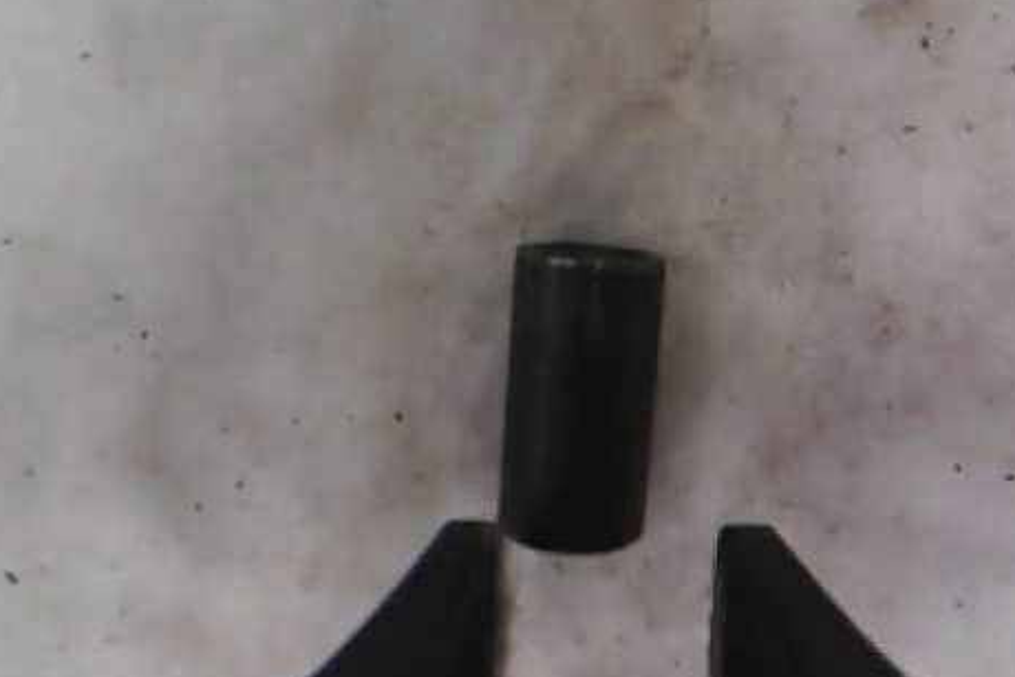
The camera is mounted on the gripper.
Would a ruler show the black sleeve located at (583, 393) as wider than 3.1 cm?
no
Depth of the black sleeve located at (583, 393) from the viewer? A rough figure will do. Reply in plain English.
Measured from the camera, the black sleeve located at (583, 393) is 12 cm away.
